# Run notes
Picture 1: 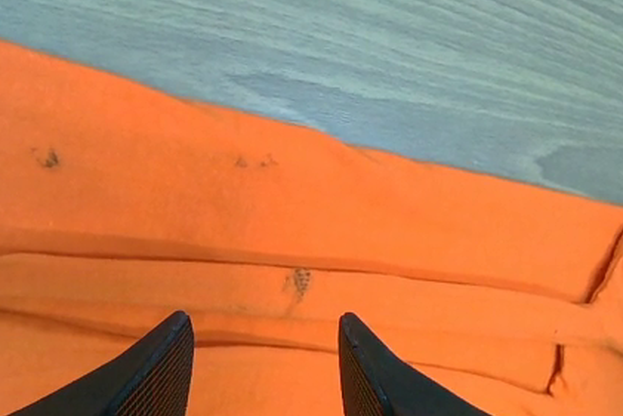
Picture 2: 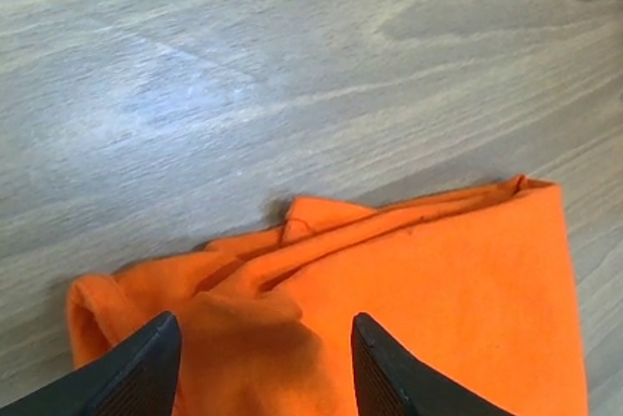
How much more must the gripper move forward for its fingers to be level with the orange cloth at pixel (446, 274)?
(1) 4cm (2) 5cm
2
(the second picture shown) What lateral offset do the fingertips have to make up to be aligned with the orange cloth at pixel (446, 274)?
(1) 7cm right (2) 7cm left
1
